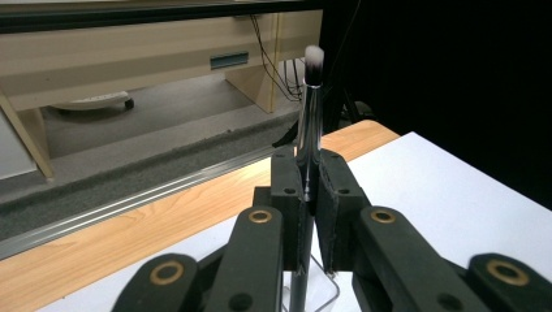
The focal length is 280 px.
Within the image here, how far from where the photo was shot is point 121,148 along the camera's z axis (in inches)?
55.39

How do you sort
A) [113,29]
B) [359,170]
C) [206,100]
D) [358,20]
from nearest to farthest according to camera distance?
1. [359,170]
2. [113,29]
3. [358,20]
4. [206,100]

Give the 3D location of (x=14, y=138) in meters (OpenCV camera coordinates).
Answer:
(-0.970, -0.065, 1.040)

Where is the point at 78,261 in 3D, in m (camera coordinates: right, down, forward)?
(-0.229, 0.123, 0.325)

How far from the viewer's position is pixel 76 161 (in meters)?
1.31

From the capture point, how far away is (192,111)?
173.2 cm

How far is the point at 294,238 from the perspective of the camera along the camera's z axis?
0.08 metres

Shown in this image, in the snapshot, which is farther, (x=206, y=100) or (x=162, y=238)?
(x=206, y=100)

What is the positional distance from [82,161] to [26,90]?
40.0cm

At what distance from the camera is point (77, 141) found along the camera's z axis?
142.6 cm

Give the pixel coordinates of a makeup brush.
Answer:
(310,111)

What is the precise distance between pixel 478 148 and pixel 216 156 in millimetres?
1158

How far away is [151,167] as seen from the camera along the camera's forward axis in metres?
1.32

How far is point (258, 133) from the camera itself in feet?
5.29

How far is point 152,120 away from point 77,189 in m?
0.57

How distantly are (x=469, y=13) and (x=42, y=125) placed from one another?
1.99 m

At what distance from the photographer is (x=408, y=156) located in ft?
1.66

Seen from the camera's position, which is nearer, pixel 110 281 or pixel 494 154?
pixel 110 281
